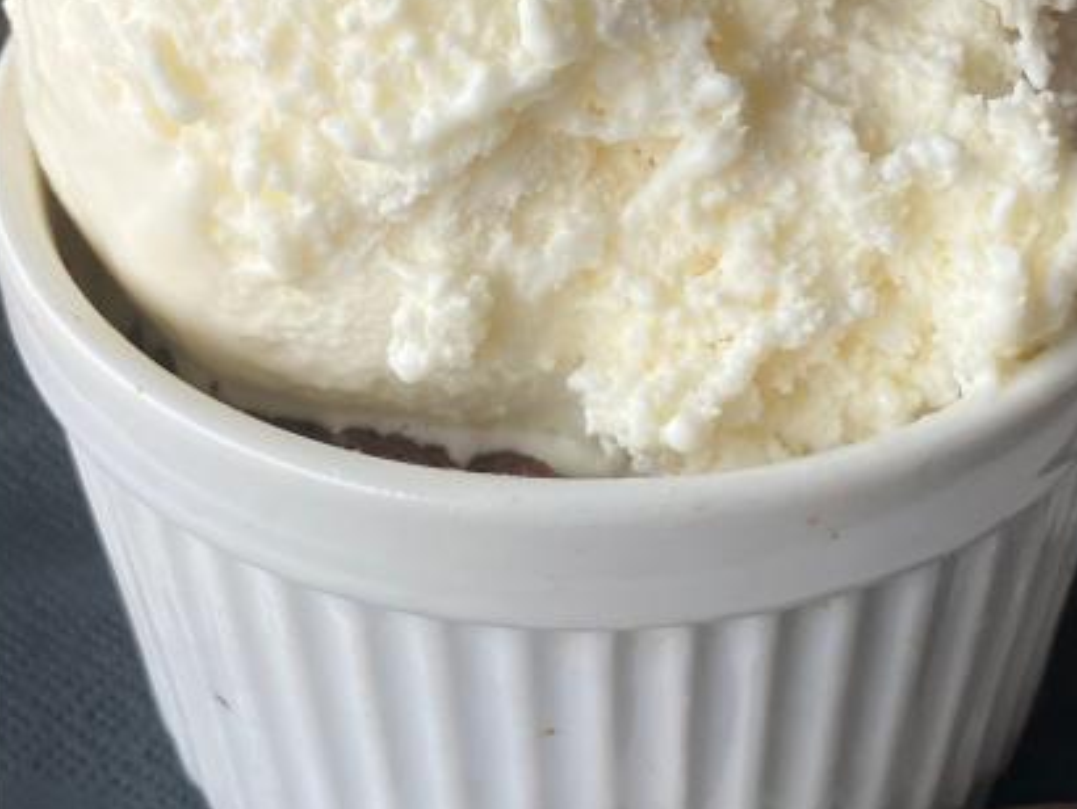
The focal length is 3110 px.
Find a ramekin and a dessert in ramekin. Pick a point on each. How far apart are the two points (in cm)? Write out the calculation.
Ramekin: pixel (589, 629), depth ~ 21.9 cm
Dessert in ramekin: pixel (581, 253), depth ~ 21.9 cm
Offset in the image plane ~ 2.6 cm
Depth offset = 21.9 - 21.9 = 0.0 cm
Straight-line distance = sqrt(offset in the image plane**2 + depth offset**2) = sqrt(2.6**2 + 0.0**2) = 2.6 cm
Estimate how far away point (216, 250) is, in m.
0.22
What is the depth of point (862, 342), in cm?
21.9
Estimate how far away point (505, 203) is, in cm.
21.9
